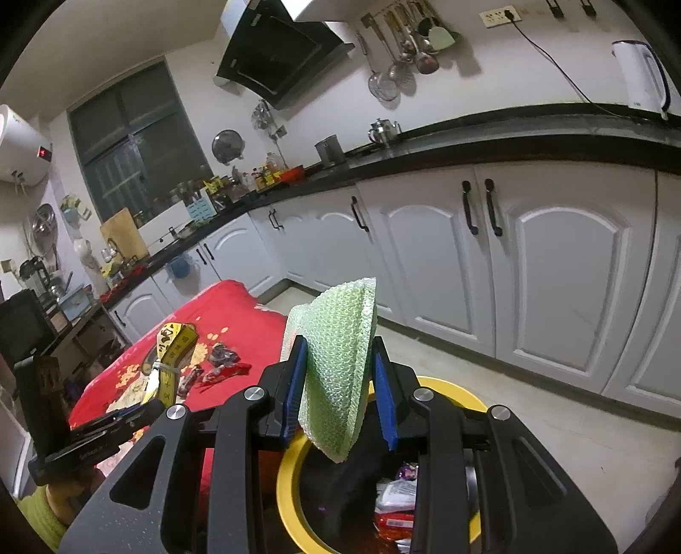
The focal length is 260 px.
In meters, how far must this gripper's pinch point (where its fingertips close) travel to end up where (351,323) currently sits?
0.025

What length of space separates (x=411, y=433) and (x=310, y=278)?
4.979ft

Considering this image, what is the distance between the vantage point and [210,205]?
203.3 centimetres

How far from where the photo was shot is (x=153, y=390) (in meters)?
0.187

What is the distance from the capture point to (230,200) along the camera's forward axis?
203.3 cm

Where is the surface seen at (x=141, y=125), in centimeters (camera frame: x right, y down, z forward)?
(-186.0, -144.7, 159.7)

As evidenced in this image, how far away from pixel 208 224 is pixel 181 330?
1.679 m

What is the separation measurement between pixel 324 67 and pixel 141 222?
189.9cm

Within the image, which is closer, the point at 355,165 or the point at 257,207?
the point at 355,165

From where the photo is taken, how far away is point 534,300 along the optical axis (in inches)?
18.98

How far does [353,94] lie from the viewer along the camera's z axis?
44.77 inches

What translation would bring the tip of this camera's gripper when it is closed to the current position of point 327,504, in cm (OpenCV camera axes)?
(-1.9, 31.8, 17.0)

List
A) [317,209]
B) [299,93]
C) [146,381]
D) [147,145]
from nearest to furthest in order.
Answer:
[146,381] < [317,209] < [299,93] < [147,145]

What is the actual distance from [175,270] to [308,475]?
5.287 ft

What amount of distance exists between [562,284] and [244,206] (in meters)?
1.820

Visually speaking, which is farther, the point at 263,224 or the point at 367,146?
the point at 263,224

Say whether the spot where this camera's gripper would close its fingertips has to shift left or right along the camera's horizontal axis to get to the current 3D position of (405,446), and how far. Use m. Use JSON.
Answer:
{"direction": "right", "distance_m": 0.018}

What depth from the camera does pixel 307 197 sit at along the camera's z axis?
1.023 meters

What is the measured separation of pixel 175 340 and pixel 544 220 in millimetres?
601

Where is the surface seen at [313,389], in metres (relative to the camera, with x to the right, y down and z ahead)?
(-0.011, 0.050, 0.111)

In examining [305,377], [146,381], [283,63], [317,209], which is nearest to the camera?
[305,377]

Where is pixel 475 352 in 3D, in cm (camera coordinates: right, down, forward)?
(50.8, 27.1, 85.2)

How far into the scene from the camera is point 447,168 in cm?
49.0

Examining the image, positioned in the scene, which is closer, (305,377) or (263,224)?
(305,377)

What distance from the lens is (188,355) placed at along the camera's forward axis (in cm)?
23.6

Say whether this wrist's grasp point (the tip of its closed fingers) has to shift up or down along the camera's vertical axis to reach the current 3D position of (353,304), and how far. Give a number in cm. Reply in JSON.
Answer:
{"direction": "up", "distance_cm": 2.6}

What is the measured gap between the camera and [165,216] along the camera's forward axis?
6.059ft
